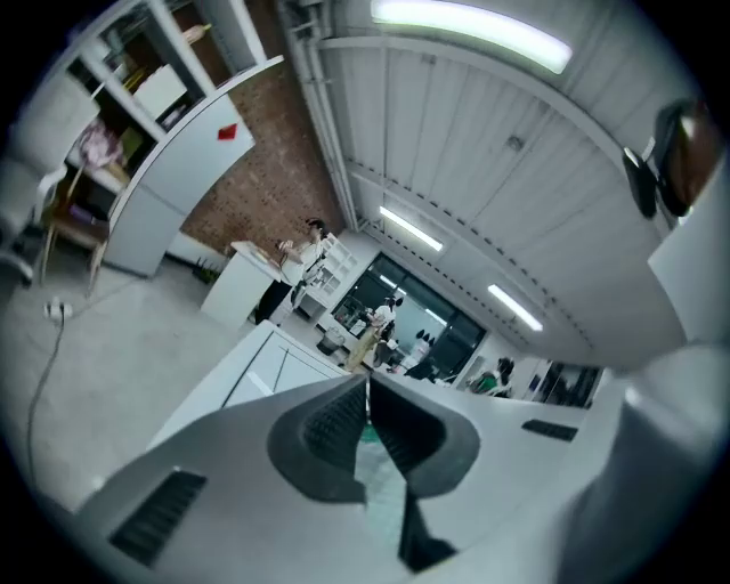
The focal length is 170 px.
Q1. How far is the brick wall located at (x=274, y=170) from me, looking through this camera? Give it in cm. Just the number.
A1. 188.6

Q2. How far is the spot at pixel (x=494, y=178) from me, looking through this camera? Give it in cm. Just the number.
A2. 133.0

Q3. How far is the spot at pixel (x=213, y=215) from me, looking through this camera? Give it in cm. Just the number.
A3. 161.1

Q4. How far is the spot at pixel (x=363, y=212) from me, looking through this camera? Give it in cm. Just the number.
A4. 398.1

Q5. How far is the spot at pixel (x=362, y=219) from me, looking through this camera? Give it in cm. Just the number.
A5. 422.3

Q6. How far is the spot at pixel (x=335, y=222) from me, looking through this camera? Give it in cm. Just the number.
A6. 390.4

